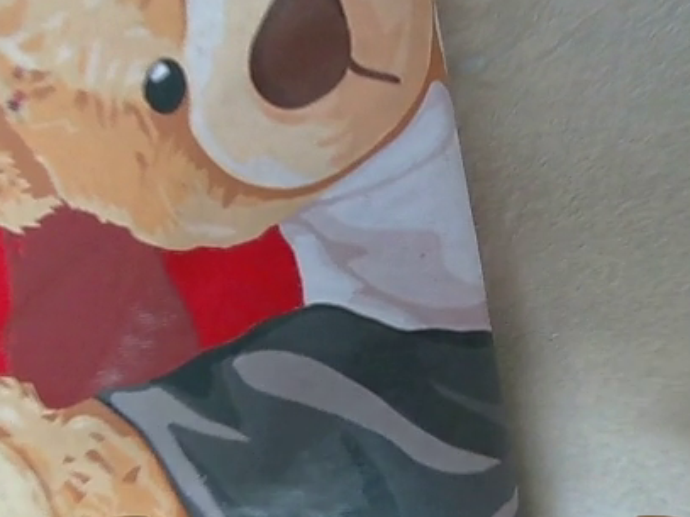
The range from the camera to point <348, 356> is 0.106 m.
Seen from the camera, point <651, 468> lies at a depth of 0.108 m.
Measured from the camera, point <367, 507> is 0.106 m away.
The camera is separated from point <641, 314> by 0.106 m.
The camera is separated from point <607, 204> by 0.107 m.
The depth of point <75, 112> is 0.120 m.
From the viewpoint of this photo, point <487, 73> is 0.115 m away.
